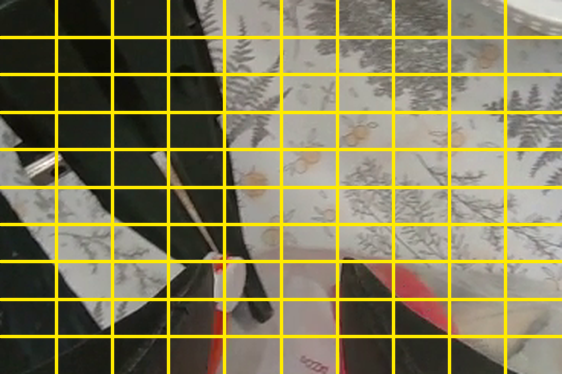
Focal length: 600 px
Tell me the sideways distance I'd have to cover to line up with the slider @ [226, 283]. 0.015 m to the left
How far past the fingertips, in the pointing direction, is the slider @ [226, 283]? 0.012 m
